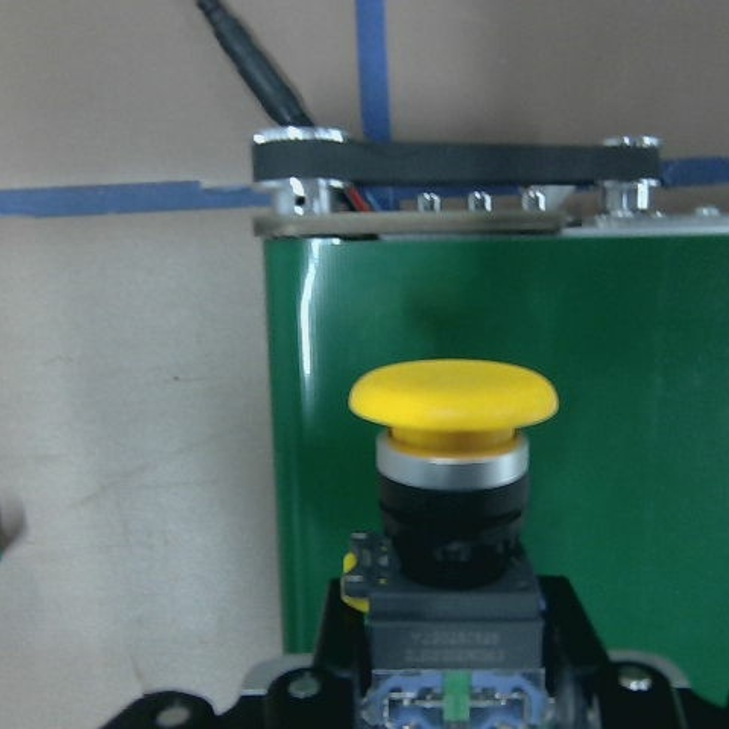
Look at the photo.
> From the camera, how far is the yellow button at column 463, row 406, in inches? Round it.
5 in
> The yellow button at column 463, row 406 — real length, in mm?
42 mm
